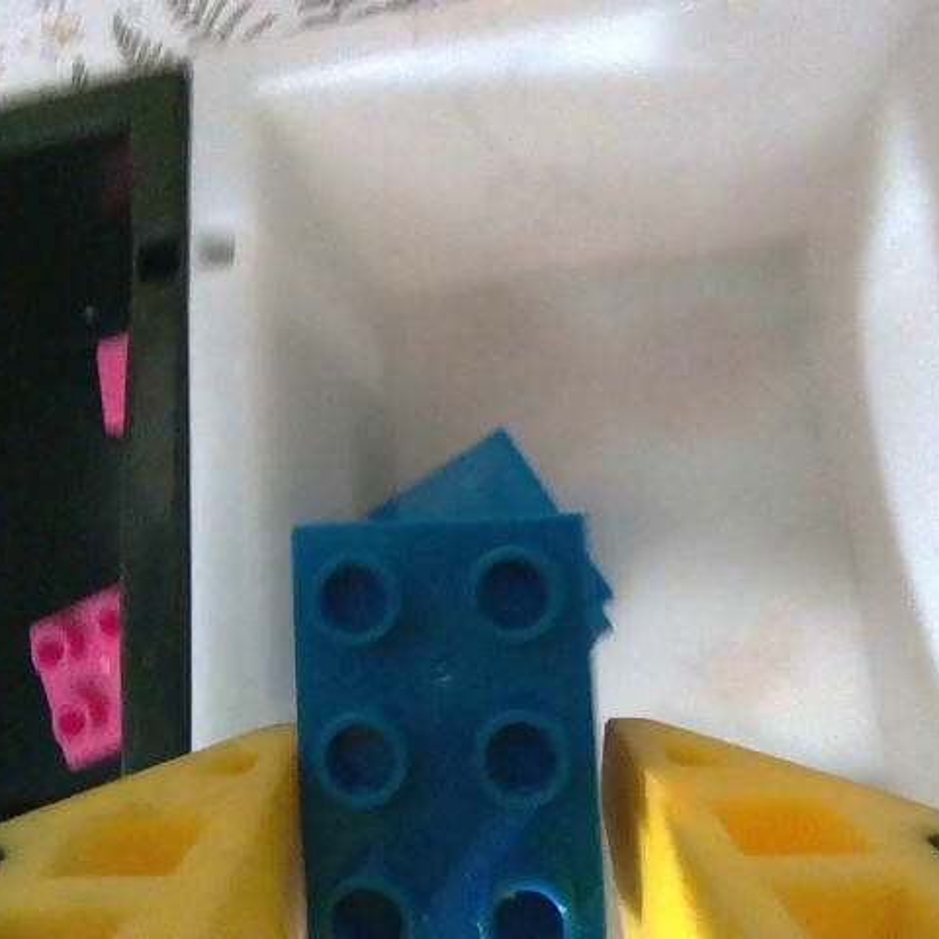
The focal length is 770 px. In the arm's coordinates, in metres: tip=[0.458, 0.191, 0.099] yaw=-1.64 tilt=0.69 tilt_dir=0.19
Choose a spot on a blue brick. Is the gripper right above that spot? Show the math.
Blue brick: pixel (443, 664)
Spot straight below the gripper: (461, 759)
Offset right in the picture ~ 0.002 m
Offset up in the picture ~ 0.012 m
Picture right, in the arm's axes = (cos(yaw), sin(yaw)) = (cos(-1.64), sin(-1.64)) = (-0.069, -0.998)
Picture up, in the arm's axes = (-sin(yaw), cos(yaw)) = (0.998, -0.069)
Move = offset right * picture right + offset up * picture up = 0.002 * (-0.069, -0.998) + 0.012 * (0.998, -0.069) = (0.012, -0.003) m
Target = tip + move = (0.458, 0.191) + (0.012, -0.003) = (0.470, 0.188) m
Length of the move = sqrt(0.012**2 + (-0.003)**2) = 0.012 m
Lined up (within 0.02 m)? 0.012 < 0.02, so yes
